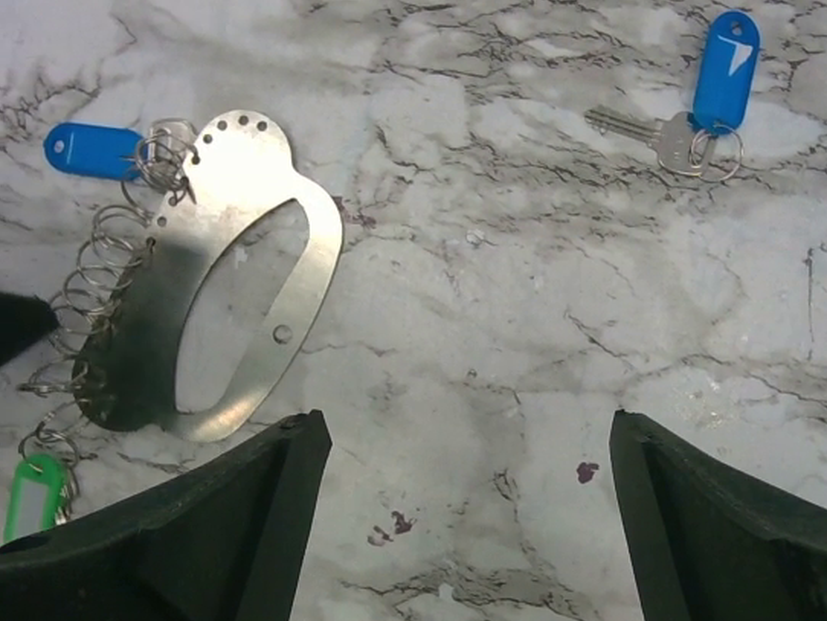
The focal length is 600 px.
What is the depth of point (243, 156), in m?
0.26
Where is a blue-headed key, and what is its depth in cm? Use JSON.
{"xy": [731, 51], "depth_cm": 23.2}
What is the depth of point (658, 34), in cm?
24.1
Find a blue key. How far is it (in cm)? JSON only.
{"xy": [90, 150], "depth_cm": 26.0}
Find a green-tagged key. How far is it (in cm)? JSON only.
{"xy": [40, 476], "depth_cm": 26.1}
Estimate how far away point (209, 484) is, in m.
0.10
